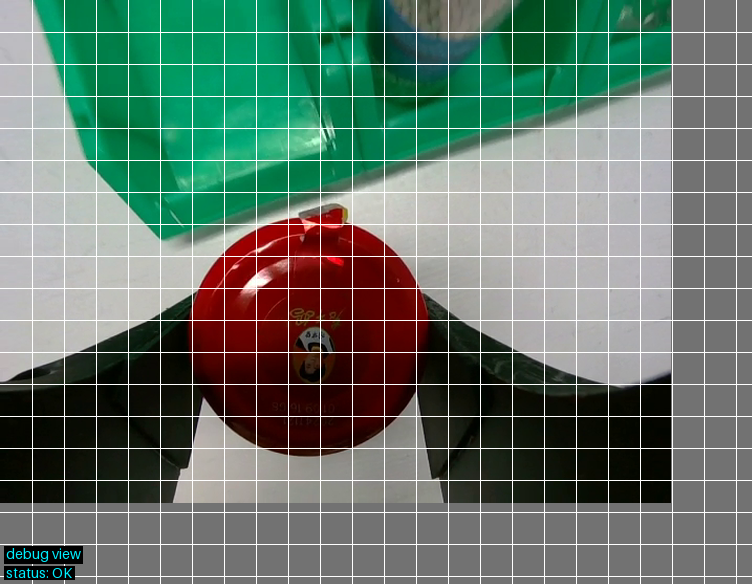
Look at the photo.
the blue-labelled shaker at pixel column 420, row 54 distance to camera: 185 mm
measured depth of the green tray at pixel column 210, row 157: 256 mm
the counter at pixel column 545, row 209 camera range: 263 mm
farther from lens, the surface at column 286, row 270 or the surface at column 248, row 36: the surface at column 248, row 36
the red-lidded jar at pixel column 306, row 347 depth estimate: 108 mm
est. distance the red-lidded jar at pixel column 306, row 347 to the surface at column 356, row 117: 131 mm
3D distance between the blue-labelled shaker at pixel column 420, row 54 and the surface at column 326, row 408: 158 mm
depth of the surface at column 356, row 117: 199 mm
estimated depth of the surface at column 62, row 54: 178 mm
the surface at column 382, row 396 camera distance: 111 mm
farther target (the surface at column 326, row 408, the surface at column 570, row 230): the surface at column 570, row 230
